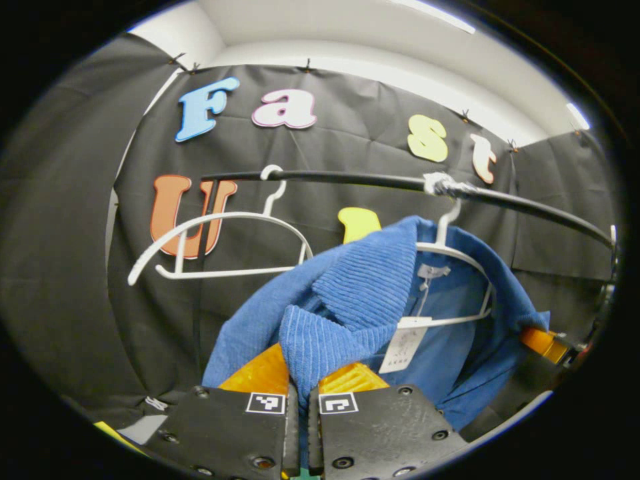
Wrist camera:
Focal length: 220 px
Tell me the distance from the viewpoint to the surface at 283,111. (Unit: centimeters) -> 57.1
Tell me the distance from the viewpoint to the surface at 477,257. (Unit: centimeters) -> 18.3
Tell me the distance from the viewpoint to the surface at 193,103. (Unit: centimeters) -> 51.0
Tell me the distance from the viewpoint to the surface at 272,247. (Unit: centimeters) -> 57.6
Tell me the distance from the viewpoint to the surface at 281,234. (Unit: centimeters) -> 57.7
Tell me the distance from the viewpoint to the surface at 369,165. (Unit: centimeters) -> 60.2
